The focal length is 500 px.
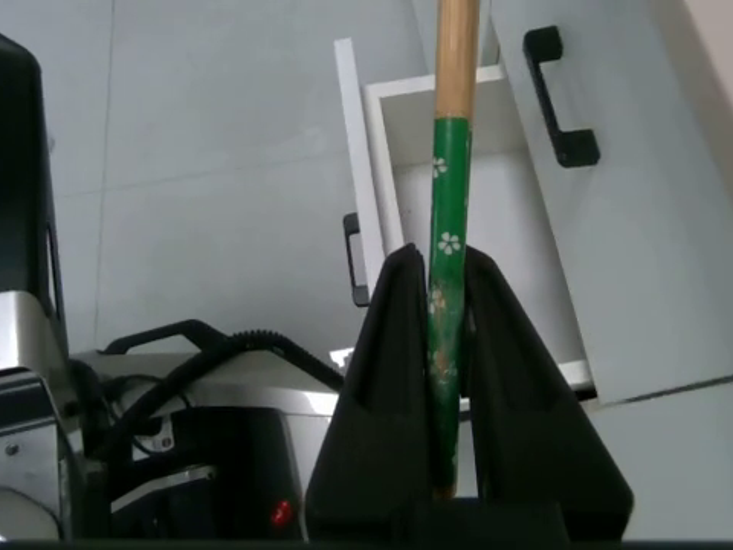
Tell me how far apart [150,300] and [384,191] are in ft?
2.358

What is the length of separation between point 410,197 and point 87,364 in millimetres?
518

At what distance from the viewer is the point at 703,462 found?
22.9 cm

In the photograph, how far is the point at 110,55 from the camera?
125.1 centimetres

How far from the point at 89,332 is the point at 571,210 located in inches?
39.72

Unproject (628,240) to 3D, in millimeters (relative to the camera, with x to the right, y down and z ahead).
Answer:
(150, -20, 274)

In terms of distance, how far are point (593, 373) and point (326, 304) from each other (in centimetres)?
65.8

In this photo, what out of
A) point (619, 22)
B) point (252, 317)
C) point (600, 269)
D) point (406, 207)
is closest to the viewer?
point (619, 22)

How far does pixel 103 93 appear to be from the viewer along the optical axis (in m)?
1.221

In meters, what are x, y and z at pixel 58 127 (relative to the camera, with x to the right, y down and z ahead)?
(-0.718, -0.346, 1.209)

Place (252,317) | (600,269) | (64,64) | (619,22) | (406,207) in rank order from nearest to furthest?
1. (619,22)
2. (600,269)
3. (406,207)
4. (252,317)
5. (64,64)

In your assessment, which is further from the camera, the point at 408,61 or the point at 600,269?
the point at 408,61

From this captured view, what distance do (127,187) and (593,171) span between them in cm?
107.1

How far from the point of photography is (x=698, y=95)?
170 mm

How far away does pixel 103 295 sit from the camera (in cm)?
106.7

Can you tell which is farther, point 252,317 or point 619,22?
point 252,317

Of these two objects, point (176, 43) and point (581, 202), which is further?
point (176, 43)

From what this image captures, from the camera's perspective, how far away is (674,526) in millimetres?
277

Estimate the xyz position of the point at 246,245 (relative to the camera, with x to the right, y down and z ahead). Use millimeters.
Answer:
(-245, -61, 1041)

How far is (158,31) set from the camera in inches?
49.12

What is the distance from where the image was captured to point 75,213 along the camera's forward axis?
113.8cm

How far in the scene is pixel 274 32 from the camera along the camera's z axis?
3.892 feet

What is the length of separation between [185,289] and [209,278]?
5.4 centimetres
